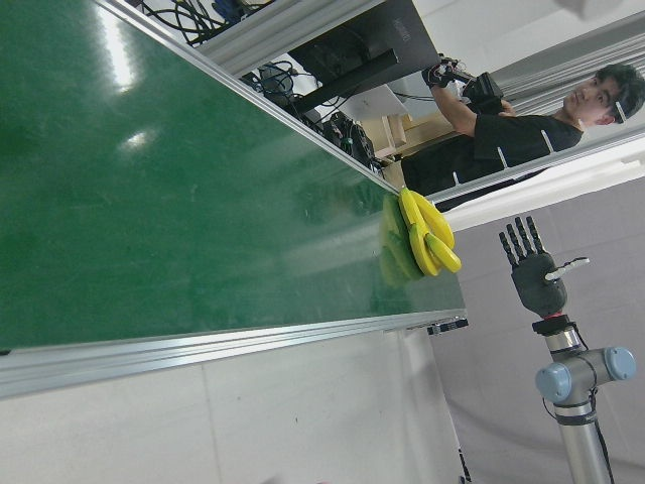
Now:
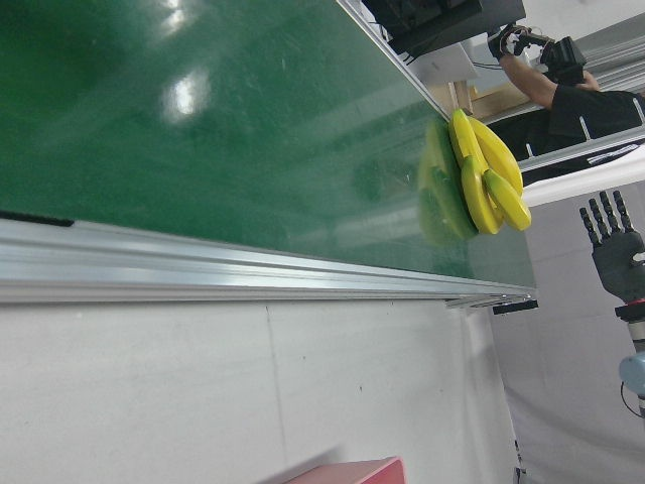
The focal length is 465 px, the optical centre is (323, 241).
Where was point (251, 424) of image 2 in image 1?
[188, 466]
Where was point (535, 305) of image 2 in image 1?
[465, 323]
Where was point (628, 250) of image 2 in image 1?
[541, 270]
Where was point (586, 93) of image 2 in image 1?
[505, 120]
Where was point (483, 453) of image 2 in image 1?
[424, 466]
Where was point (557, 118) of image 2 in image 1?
[480, 145]
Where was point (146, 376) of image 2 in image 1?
[86, 434]
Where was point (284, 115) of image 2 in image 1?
[192, 215]
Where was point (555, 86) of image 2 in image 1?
[476, 116]
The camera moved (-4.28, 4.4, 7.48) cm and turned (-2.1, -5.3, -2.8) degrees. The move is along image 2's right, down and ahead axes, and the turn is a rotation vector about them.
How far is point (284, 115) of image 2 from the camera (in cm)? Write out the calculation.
Match in image 1: (192, 215)
Lens distortion: small
Without the rotation = (192, 215) rotated by (2.1, 5.3, 2.8) degrees = (239, 193)
Shift in y = 193 − 115 = 78 px
Pixels from centre = 193 − 241 = -48 px
Depth = (focal length × move down − pixels from centre × move ahead) / shift = (465 × 4.4 − (-48) × 7.48) / 78 = (2046 − (-359.04)) / 78 = 2405.04 / 78 = 30.8 cm
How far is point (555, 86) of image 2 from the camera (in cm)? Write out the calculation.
Match in image 1: (476, 116)
Lens distortion: small
Without the rotation = (476, 116) rotated by (2.1, 5.3, 2.8) degrees = (534, 102)
Shift in x = 534 − 555 = -21 px
Pixels from centre = 534 − 323 = 211 px
Depth = (focal length × move right − pixels from centre × move ahead) / shift = (465 × (-4.28) − 211 × 7.48) / (-21) = (-1990.2 − 1578.28) / (-21) = -3568.48 / (-21) = 169.9 cm
